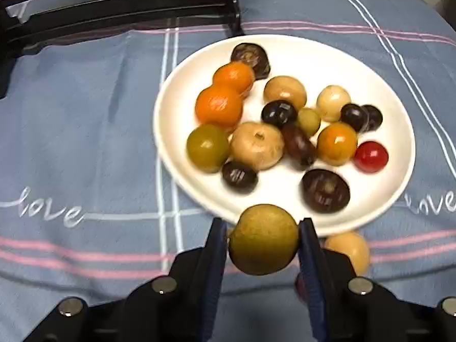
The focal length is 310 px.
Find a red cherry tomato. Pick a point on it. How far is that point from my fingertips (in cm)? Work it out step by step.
Where the fingertips would meet: at (259, 227), depth ≈ 13.1 cm
Red cherry tomato: at (369, 157), depth ≈ 27.8 cm
Ahead = object depth − fingertip depth = 27.8 − 13.1 = 14.7 cm
Right of the fingertips ≈ 10.2 cm
Down from the fingertips ≈ -2.4 cm
Straight-line distance = √(ahead² + right² + down²) = √(14.7² + 10.2² + (-2.4)²) = 18.1 cm
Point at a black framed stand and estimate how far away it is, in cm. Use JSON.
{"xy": [12, 35], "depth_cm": 32.5}
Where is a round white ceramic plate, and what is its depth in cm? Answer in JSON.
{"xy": [318, 65], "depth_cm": 36.9}
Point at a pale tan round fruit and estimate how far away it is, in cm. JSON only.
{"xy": [350, 245], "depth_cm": 21.9}
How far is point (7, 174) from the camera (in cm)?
24.4
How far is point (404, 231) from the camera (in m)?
0.260
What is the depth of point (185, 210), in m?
0.256
